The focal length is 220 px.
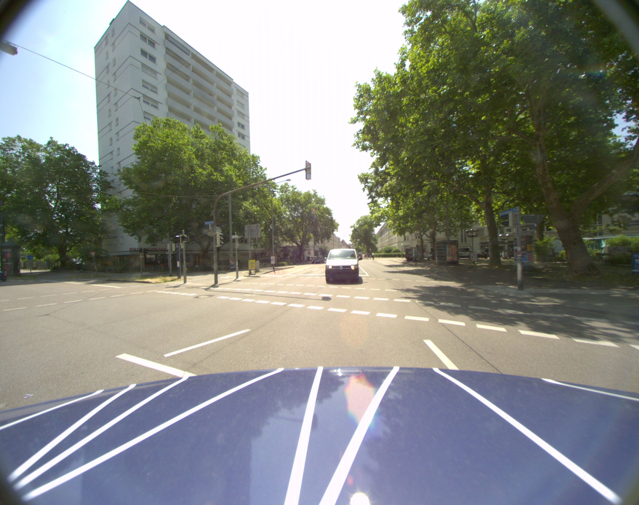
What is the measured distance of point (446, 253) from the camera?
2485 cm

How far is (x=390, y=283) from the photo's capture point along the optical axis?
12423mm

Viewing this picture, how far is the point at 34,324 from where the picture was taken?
630 cm

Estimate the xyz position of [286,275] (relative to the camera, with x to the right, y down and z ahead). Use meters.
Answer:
(-3.18, 1.85, 20.81)

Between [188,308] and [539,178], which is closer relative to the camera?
[188,308]

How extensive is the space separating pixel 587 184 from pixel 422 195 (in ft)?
41.9

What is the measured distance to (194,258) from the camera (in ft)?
154

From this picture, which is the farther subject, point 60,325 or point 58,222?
point 58,222

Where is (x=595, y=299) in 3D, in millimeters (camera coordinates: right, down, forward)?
(8968, 1465, 7330)

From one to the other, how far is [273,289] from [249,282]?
418 cm

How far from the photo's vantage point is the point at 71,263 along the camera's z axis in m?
38.5

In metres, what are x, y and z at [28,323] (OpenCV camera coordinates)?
(-8.44, 1.96, 6.48)

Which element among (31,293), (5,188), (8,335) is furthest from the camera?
(5,188)

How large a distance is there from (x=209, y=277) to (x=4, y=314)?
11.5m

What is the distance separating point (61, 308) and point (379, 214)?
30.4 meters

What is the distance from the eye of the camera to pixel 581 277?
11278 mm

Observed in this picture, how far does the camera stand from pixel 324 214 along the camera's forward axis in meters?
51.9

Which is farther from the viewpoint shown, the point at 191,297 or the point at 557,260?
the point at 557,260

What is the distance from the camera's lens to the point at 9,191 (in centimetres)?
3368

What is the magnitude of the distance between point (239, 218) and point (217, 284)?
1538cm

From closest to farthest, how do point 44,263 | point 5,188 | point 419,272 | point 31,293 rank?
1. point 31,293
2. point 419,272
3. point 5,188
4. point 44,263

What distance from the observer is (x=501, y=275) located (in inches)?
578

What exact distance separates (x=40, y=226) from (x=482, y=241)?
85746 mm
